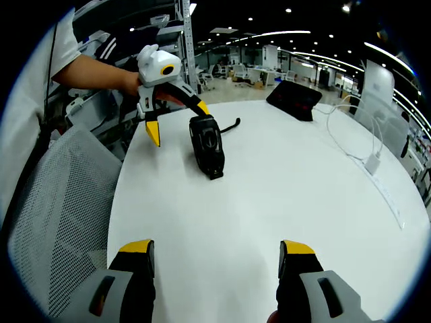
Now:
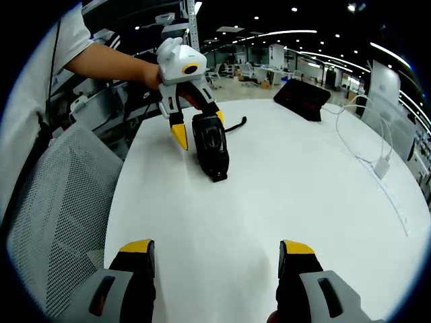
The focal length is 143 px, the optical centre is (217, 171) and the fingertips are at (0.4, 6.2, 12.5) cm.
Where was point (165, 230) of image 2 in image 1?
[164, 230]
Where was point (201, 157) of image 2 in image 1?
[199, 157]
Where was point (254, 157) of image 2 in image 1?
[249, 156]
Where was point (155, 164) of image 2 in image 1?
[154, 164]
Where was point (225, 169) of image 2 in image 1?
[221, 167]
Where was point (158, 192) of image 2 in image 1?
[158, 191]
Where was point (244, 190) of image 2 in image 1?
[240, 187]
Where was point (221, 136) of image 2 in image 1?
[217, 137]
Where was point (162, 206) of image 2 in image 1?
[162, 204]
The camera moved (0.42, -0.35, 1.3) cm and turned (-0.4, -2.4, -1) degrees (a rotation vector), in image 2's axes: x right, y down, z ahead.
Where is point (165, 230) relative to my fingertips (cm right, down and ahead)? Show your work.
Match in image 1: (164, 230)
Lens distortion: too large to triangulate
Depth by eye ≈ 16.6 cm
Right of the camera ≈ -6.8 cm
Down from the camera ≈ 7.7 cm
Offset = (right, down, depth) - fingertips = (-6.8, 7.7, 16.6) - (0.4, 6.2, 12.5) = (-7.2, 1.5, 4.1) cm
Between the fingers? no
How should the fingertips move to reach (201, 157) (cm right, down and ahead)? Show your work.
Match in image 1: (199, 157)
Lens distortion: small
With the camera's turn undone = (199, 157) rotated by (0.4, 2.4, 1) degrees = (205, 156)
Parallax in x = 205 - 201 = 4 px, too small to triangulate
Depth by eye ≈ 22.2 cm
Right of the camera = (x - centre x) × depth / focal length = (201 - 217) × 22.2 / 143 = -2.5 cm
Down from the camera = (y - centre y) × depth / focal length = (157 - 171) × 22.2 / 143 = -2.2 cm
Offset = (right, down, depth) - fingertips = (-2.5, -2.2, 22.2) - (0.4, 6.2, 12.5) = (-2.9, -8.4, 9.7) cm
Between the fingers? no
